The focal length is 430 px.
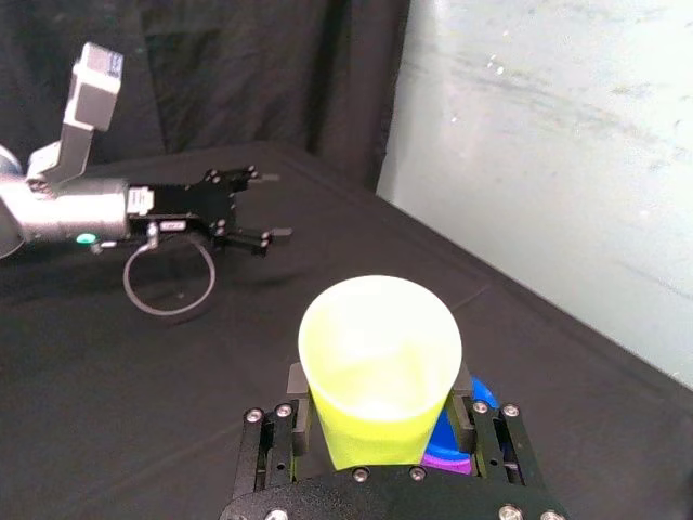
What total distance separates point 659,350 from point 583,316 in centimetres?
12.5

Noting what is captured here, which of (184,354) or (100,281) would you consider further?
(100,281)

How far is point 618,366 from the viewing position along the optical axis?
426 millimetres

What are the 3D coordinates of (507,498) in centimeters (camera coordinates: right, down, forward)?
(4.2, 6.2, 11.4)

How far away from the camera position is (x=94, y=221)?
0.369 meters

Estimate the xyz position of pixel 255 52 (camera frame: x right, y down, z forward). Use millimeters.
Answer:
(-174, -389, 769)

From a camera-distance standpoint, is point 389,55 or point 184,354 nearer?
point 184,354

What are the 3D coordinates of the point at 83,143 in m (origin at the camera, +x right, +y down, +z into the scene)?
(-0.200, -0.093, 0.317)

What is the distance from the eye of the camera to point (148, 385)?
1.206 feet

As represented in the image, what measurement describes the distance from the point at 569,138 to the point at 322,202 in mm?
415

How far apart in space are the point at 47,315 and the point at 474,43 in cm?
79.6

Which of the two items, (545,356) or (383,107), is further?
(383,107)

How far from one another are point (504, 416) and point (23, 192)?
0.395 metres

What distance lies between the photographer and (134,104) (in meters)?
0.714

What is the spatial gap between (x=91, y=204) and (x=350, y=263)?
0.948 feet

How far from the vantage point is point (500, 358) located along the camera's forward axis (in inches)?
16.74

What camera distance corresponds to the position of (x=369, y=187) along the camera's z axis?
963 millimetres

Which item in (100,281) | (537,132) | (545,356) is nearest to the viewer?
(545,356)

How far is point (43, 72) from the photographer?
634 millimetres

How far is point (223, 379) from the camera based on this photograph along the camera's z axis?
0.379 metres

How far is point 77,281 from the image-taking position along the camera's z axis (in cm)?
47.3

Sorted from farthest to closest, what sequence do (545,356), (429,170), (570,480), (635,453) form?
(429,170), (545,356), (635,453), (570,480)

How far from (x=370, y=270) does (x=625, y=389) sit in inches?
11.54
